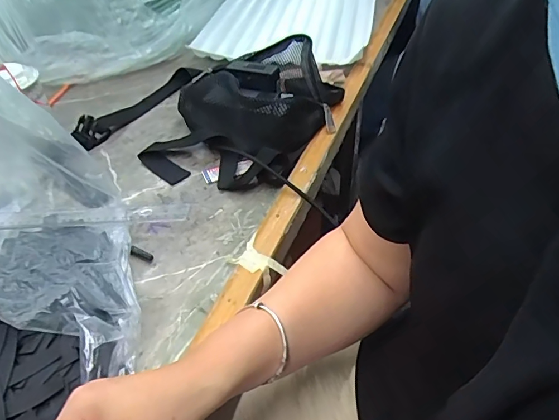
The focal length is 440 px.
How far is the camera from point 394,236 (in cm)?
33.2

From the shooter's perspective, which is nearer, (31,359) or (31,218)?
(31,359)

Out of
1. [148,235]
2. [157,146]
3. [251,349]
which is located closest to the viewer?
[251,349]

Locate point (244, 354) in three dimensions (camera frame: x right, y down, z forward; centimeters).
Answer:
(-2.5, 10.5, 32.0)

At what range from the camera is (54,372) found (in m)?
0.37

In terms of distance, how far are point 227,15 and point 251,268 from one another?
0.71m

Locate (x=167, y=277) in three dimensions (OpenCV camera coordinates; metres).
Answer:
(-0.117, 0.070, 0.457)

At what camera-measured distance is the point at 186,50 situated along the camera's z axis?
0.86 metres

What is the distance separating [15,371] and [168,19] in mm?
722

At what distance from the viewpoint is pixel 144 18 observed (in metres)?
0.80

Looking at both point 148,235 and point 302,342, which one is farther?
point 148,235

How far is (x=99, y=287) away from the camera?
42.2 centimetres

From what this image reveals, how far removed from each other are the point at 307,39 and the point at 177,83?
0.24 metres

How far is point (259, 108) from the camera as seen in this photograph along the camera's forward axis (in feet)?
1.86

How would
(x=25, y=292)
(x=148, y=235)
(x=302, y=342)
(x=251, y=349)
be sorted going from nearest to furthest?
(x=251, y=349) < (x=302, y=342) < (x=25, y=292) < (x=148, y=235)

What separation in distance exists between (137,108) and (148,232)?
11.49 inches

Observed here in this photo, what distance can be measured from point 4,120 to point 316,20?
0.64 m

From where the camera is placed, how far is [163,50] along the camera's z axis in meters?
0.82

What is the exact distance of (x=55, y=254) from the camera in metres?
0.46

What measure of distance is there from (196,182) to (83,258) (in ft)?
0.57

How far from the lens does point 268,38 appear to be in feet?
2.88

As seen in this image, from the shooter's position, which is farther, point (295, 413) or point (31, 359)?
point (295, 413)

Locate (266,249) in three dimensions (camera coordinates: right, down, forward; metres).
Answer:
(-0.013, 0.041, 0.448)
